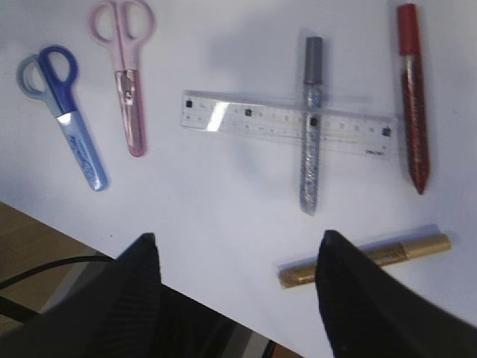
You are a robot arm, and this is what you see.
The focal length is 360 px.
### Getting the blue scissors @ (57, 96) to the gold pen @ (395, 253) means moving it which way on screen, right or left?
right

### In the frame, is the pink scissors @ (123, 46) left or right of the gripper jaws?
left

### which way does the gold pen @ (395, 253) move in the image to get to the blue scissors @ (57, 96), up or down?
up

